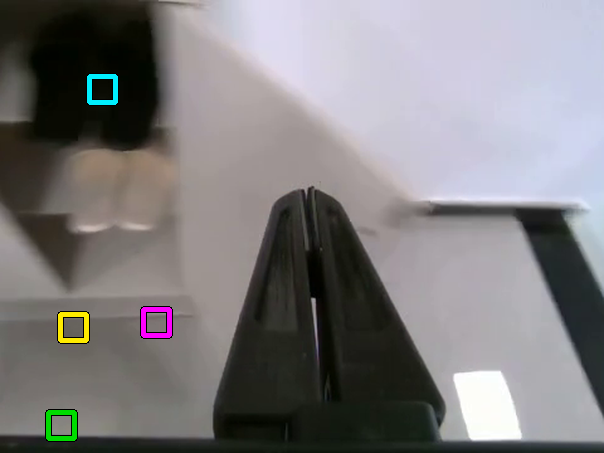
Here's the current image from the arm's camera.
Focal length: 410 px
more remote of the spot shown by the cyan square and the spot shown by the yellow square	The spot shown by the yellow square
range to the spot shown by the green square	80.1 centimeters
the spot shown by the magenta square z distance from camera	92.0 centimeters
